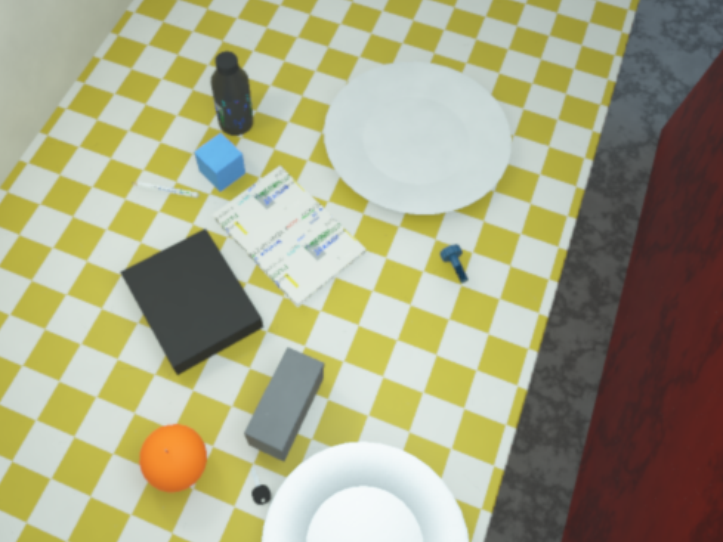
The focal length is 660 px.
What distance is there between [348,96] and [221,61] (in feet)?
0.686

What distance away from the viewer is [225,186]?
92.8 centimetres

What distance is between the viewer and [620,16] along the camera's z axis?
1.124 metres

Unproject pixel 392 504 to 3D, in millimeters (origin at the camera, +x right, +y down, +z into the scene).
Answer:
(35, 268, 757)

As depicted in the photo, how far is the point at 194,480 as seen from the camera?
0.717 m

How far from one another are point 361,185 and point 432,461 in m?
0.383

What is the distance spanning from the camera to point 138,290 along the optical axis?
2.686 ft

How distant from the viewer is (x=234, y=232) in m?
0.889

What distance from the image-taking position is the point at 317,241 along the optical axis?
0.892 metres

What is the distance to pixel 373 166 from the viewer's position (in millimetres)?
959

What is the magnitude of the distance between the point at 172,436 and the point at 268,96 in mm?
539

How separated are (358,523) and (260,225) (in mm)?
403

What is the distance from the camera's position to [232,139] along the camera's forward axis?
969 mm

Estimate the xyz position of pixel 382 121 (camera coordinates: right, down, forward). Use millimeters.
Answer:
(29, -221, 995)

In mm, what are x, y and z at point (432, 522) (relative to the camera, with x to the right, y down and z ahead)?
(80, 283, 747)

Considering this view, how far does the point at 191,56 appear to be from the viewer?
1032 millimetres
